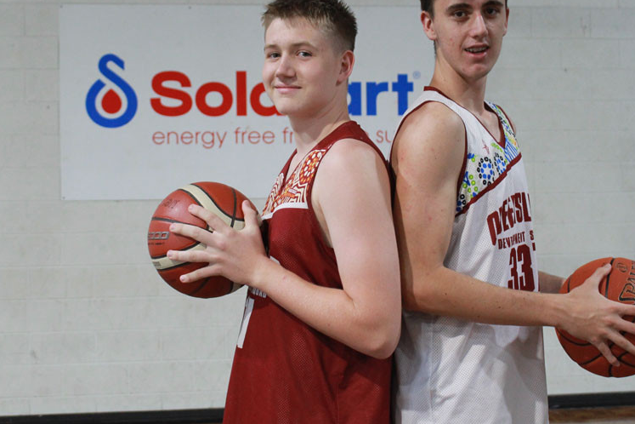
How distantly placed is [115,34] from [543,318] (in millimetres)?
3420

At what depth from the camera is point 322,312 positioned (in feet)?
4.19

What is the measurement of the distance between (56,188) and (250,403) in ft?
10.4

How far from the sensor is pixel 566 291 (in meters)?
1.47

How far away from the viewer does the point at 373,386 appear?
137 cm

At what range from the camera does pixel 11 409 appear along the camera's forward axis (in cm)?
419

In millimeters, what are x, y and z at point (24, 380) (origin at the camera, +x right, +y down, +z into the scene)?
(-1642, 939, 4198)

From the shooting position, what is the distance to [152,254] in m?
1.46

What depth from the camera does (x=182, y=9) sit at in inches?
166

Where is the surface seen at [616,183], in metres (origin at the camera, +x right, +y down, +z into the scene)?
(1.83, -0.18, 4.59)

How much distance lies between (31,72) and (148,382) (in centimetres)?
187

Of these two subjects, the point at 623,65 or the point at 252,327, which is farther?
the point at 623,65

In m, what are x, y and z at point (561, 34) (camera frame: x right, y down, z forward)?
(1.48, -1.08, 4.52)

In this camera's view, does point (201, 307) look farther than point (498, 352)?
Yes

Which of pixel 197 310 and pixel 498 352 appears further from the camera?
pixel 197 310

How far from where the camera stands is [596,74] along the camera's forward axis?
179 inches

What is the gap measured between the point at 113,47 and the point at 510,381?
133 inches

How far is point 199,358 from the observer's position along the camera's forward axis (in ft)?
14.2

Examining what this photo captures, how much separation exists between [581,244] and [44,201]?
125 inches

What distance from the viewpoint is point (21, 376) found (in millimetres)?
4197

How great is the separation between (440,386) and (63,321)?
10.7 feet
